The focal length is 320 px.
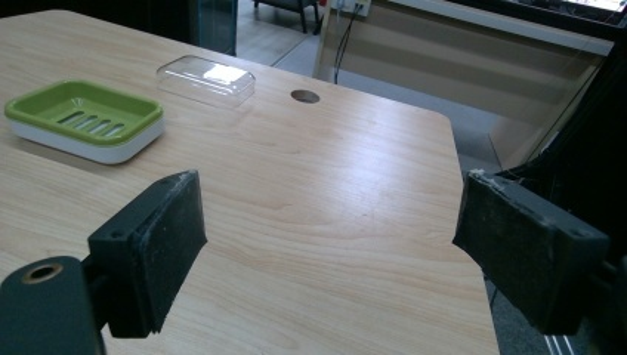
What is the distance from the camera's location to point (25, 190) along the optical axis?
0.927ft

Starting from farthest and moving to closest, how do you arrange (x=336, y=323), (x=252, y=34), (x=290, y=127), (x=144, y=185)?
(x=252, y=34)
(x=290, y=127)
(x=144, y=185)
(x=336, y=323)

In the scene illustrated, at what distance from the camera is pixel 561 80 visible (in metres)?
1.334

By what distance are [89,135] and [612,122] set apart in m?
1.420

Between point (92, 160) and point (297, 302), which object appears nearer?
point (297, 302)

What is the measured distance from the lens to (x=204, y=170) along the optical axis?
34.3 cm

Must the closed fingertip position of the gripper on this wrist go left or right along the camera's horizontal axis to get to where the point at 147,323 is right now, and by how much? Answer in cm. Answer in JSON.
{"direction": "left", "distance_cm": 4.5}

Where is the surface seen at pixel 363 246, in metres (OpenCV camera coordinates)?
(0.046, 0.064, 0.296)

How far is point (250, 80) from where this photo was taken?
0.476 metres

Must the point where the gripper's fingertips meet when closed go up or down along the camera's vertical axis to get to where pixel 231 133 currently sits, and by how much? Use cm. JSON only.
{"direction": "up", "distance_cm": 6.1}

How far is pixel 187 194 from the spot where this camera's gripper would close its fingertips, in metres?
0.050

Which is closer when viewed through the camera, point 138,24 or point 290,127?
point 290,127

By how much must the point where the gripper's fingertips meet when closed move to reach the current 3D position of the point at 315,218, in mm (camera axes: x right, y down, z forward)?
(-6, 34, 202)

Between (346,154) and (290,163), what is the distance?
7.8 cm

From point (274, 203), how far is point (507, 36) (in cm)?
141.4

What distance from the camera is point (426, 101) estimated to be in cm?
201.9

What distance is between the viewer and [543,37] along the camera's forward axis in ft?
4.037

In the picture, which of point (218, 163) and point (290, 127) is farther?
point (290, 127)

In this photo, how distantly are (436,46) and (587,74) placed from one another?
1.964ft

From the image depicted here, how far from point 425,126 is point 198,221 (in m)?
0.481

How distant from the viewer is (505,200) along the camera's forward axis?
82 millimetres

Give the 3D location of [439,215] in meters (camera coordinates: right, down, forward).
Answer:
(0.138, 0.042, 0.350)

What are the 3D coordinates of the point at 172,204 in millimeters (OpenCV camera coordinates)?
(-34, 7, 77)

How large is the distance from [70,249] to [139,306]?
0.769ft

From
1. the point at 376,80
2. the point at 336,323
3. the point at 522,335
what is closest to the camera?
the point at 336,323

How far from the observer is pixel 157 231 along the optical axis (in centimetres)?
7.0

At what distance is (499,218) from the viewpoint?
0.084 m
